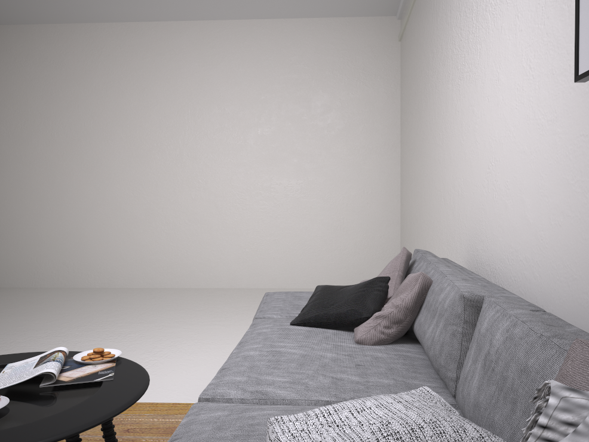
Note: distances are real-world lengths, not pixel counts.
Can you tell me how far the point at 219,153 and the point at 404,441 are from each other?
5.74 metres

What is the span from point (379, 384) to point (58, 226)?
5859 millimetres

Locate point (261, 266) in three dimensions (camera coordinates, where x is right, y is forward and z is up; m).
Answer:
(-0.40, 6.41, -0.54)

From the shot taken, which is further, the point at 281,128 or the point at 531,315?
the point at 281,128

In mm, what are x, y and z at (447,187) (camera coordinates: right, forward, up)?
(1014, 3480, 220)

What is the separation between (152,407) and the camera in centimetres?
268

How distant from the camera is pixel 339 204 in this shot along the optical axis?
20.7ft

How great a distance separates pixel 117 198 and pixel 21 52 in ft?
7.00

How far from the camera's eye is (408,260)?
2.75m

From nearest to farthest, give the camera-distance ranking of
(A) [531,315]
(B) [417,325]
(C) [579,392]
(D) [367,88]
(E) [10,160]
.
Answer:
(C) [579,392], (A) [531,315], (B) [417,325], (D) [367,88], (E) [10,160]

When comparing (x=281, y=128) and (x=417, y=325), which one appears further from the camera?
(x=281, y=128)

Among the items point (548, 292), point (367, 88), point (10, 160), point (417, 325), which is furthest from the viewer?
point (10, 160)

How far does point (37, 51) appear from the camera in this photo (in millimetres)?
6555

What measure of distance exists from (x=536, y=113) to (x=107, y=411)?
67.3 inches

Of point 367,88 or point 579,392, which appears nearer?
point 579,392

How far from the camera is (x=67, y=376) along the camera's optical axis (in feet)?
5.89

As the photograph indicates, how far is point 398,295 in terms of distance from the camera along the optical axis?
7.22ft

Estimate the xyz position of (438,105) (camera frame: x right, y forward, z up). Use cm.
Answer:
(104, 377, 83)

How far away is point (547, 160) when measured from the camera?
1.78 meters

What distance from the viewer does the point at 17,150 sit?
6.62m

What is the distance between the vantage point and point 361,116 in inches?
246

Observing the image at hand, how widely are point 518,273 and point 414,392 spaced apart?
3.50 ft

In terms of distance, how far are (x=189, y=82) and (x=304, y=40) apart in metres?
1.46
